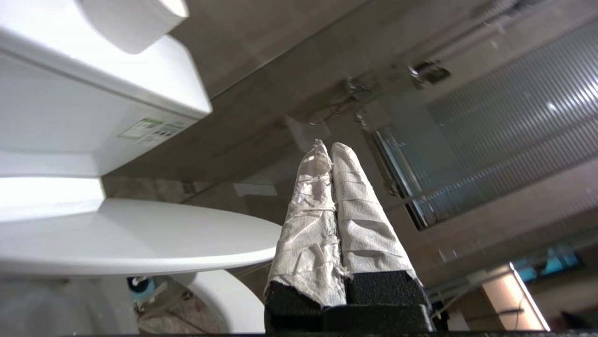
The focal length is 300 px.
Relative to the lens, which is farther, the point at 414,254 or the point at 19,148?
the point at 414,254

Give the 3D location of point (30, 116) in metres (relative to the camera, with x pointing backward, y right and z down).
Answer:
(-0.403, -0.358, -0.075)

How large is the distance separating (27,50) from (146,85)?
0.514 feet

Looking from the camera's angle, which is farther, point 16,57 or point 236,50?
point 236,50

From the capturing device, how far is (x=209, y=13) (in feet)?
2.355

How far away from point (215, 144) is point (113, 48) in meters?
0.887

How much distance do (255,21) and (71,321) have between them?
802 mm

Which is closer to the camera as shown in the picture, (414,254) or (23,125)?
(23,125)

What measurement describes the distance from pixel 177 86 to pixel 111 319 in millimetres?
472

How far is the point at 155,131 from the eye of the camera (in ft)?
1.912

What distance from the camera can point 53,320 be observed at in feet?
1.910

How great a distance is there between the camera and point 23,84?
35.3cm

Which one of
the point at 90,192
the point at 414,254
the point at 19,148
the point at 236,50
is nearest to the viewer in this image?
the point at 19,148

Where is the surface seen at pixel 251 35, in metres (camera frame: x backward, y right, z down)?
(-0.854, -0.135, -0.386)

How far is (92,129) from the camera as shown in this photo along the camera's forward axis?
488 mm

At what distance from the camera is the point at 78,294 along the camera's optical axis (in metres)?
0.599

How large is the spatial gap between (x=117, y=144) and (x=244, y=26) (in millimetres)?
460

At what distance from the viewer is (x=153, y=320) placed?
3.388 feet

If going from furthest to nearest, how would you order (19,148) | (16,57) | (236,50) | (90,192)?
1. (236,50)
2. (90,192)
3. (19,148)
4. (16,57)

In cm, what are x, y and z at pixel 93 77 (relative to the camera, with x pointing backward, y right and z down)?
(-39.7, -27.0, -12.5)

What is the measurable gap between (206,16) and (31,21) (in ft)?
1.474

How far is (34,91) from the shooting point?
14.57 inches

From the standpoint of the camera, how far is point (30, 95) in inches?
14.70
